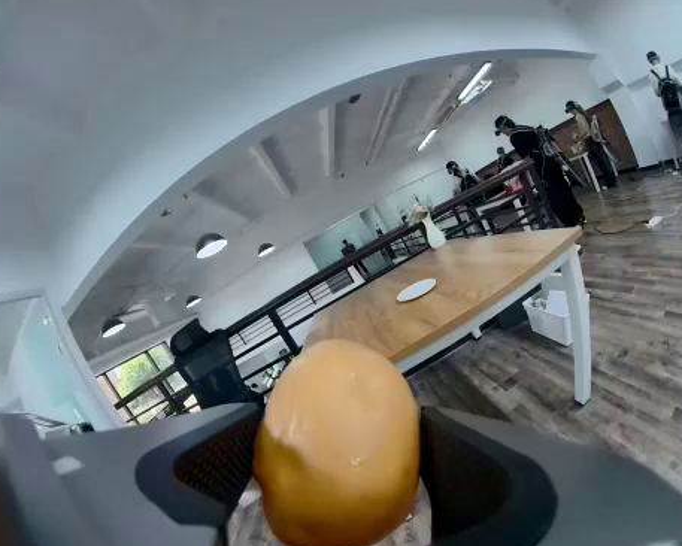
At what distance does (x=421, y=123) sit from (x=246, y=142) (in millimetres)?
5550

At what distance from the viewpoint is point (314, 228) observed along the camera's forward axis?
6.904 m

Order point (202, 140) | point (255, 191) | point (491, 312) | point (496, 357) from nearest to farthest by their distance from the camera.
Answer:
point (491, 312)
point (496, 357)
point (202, 140)
point (255, 191)

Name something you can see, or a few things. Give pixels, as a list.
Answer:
- food [338,442]

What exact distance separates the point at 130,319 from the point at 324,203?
599.2 cm

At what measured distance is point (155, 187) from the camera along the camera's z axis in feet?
4.651

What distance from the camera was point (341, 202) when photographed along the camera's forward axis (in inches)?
270.54

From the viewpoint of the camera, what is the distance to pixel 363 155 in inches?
254.54

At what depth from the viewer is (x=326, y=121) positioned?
4.102m

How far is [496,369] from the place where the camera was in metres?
1.112

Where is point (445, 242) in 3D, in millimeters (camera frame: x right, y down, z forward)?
(651, -200, 1344)

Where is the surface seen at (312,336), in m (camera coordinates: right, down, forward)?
(-0.128, 0.284, 0.979)

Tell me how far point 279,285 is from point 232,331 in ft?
16.511

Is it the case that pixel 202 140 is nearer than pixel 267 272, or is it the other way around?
pixel 202 140

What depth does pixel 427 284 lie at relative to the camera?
0.803 metres

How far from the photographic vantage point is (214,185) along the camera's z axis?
13.778ft

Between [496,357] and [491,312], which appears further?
[496,357]

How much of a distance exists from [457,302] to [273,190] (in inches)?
245.23
